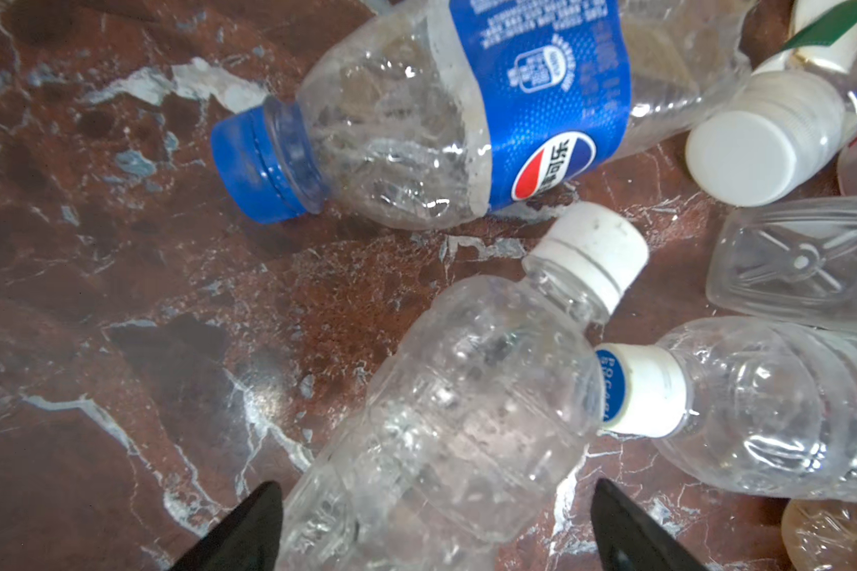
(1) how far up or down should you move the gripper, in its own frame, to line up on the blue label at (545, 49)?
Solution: up 0.103m
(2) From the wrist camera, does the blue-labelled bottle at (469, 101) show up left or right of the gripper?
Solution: right
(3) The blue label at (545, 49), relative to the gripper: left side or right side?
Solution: right
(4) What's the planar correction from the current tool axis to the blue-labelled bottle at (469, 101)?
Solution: right 0.010m, up 0.092m
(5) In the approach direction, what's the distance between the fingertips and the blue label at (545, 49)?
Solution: ~0.045m
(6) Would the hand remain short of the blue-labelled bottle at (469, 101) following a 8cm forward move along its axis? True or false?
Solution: false
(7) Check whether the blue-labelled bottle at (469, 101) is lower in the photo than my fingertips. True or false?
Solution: false
